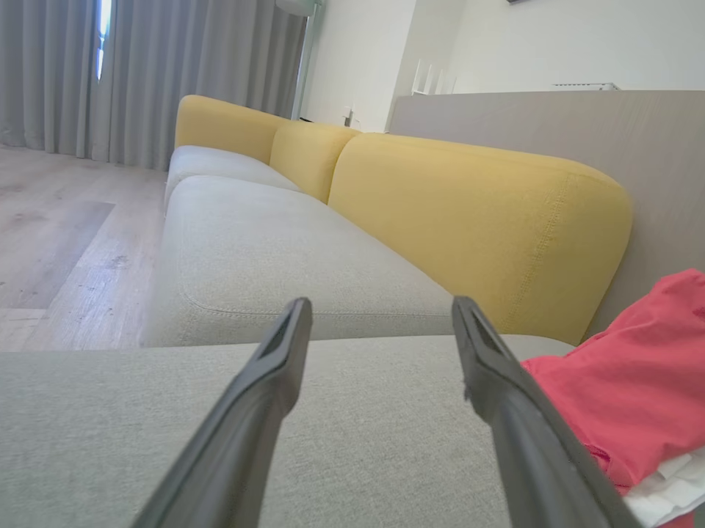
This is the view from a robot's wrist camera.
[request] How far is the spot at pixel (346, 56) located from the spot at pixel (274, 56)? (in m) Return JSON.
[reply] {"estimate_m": 1.17}
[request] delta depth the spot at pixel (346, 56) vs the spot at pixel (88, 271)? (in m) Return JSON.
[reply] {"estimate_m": 1.17}
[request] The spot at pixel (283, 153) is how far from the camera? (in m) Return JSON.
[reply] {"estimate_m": 2.31}
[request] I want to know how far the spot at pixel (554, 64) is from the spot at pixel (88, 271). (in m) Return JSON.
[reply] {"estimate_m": 1.78}
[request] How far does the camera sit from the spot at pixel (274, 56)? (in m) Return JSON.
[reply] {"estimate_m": 3.22}
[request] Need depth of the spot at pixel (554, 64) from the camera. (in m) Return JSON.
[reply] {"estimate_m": 1.28}
